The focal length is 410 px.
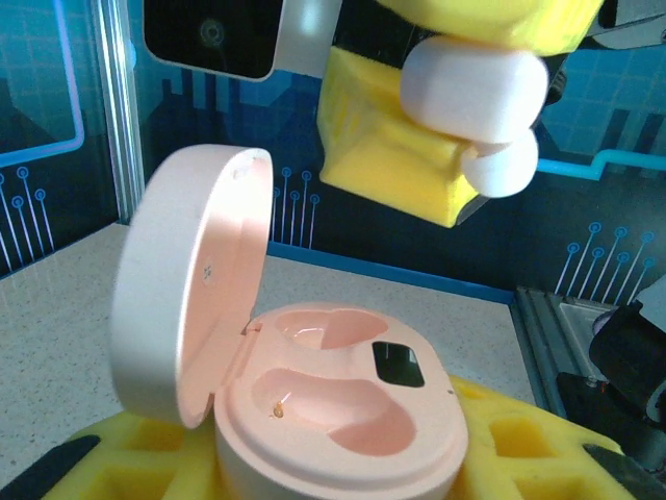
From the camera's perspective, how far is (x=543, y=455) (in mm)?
61

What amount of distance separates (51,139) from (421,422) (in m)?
0.735

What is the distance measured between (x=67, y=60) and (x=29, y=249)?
0.292m

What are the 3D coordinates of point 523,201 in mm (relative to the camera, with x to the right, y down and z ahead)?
(295, -74, 623)

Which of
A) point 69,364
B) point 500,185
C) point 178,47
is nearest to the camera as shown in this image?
point 500,185

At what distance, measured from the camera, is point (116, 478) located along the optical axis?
0.181 feet

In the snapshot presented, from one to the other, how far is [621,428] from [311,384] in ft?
1.365

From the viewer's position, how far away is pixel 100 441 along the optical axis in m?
0.060

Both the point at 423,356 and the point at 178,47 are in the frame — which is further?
the point at 178,47

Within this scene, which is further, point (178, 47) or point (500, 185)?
point (178, 47)

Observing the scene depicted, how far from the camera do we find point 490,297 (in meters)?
0.670

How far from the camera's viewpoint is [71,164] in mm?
653

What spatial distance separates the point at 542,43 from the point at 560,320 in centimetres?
63.1

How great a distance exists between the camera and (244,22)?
12.6 centimetres

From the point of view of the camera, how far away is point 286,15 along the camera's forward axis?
0.128 metres

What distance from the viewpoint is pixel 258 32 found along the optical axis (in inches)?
5.04

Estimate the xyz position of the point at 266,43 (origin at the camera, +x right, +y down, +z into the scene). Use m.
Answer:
(-0.021, -0.066, 0.130)

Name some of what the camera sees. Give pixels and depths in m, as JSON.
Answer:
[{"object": "pink charging case", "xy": [344, 411], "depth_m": 0.063}]
